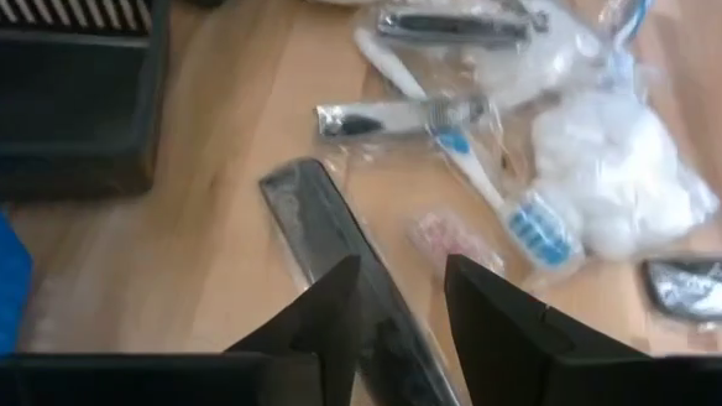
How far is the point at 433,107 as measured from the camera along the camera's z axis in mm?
201

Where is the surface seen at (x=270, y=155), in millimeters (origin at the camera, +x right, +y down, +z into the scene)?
(-41, -22, 184)

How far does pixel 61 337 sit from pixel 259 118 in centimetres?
11.5

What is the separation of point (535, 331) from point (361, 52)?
189 mm

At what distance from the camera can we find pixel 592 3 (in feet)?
0.913

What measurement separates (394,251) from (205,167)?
0.090m

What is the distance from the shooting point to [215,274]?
0.515 ft

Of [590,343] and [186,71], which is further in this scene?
[186,71]

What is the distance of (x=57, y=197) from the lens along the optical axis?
156 mm

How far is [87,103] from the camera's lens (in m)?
0.180

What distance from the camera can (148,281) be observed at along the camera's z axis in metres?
0.152

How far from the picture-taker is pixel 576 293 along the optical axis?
174mm

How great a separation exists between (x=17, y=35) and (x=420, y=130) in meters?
0.195

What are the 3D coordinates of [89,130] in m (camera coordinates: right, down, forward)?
(-0.117, -0.031, 0.174)

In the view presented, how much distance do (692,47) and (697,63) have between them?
1.6 centimetres

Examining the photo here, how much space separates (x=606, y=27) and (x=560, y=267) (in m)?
0.193

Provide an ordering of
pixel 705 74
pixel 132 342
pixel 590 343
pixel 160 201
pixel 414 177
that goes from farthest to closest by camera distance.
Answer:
pixel 705 74, pixel 414 177, pixel 160 201, pixel 132 342, pixel 590 343

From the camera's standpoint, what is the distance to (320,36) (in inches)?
8.78

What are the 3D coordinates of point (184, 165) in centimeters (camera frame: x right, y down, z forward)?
(-7.6, -1.6, 17.6)

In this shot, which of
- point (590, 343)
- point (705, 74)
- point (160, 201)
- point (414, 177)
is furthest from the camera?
point (705, 74)

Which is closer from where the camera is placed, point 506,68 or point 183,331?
point 183,331

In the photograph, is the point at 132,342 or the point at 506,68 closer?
the point at 132,342

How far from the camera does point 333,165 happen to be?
0.187 meters
